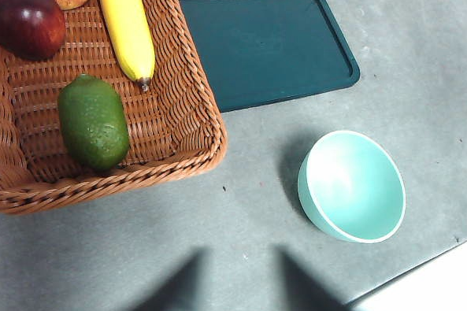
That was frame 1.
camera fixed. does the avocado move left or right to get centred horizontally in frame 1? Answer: right
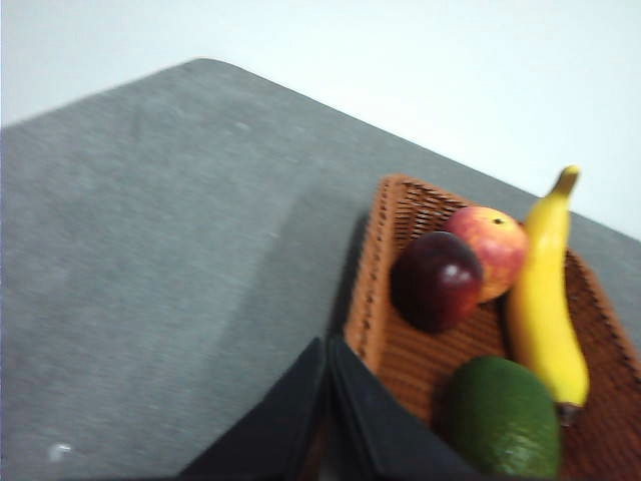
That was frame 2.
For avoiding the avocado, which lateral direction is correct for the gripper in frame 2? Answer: left
